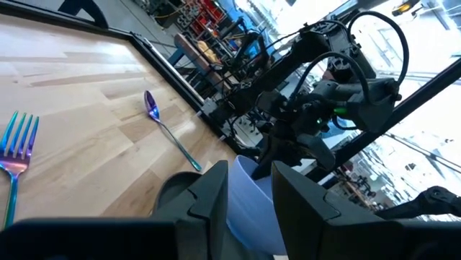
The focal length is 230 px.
Operator: If this photo were rotated 180 degrees, which side of the spoon seen at (151, 105) would the fork seen at (15, 161) be on: right or left?
Robot: right
Operator: If the fork seen at (15, 161) and the spoon seen at (151, 105) traded places, would the fork seen at (15, 161) then be on the left or right of the spoon seen at (151, 105) in the photo?
Robot: right
